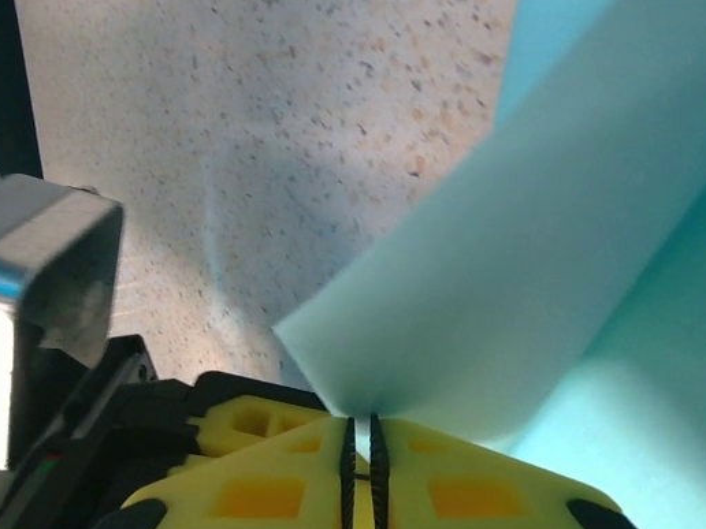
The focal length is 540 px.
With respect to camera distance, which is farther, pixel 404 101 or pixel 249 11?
pixel 249 11

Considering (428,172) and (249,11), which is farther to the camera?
(249,11)

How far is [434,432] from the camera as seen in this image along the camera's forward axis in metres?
0.082

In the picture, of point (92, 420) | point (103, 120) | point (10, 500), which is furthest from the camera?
point (103, 120)

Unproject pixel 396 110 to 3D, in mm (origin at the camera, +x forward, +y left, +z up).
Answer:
(130, -11, 38)

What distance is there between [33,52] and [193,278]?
34.9cm

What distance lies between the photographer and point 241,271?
0.710 ft

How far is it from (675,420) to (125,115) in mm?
294

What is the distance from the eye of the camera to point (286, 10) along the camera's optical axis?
0.156 meters

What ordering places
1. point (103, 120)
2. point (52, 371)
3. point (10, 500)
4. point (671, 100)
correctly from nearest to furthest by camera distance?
point (671, 100)
point (52, 371)
point (10, 500)
point (103, 120)

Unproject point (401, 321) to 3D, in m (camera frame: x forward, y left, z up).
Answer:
(0.087, -0.008, -0.009)

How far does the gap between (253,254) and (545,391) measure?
127 millimetres

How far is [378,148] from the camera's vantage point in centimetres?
13.8

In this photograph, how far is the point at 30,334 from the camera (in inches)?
3.41

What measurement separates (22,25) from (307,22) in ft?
1.517

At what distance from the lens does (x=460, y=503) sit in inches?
2.77

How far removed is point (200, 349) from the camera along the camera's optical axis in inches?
10.75

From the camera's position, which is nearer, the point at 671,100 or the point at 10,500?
the point at 671,100

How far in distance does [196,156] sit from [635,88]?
7.43 inches

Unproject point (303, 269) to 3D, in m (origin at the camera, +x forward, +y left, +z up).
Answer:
(0.179, 0.017, -0.002)

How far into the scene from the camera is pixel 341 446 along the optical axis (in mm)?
78

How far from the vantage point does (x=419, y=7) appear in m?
0.117

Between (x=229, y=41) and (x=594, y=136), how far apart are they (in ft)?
0.486
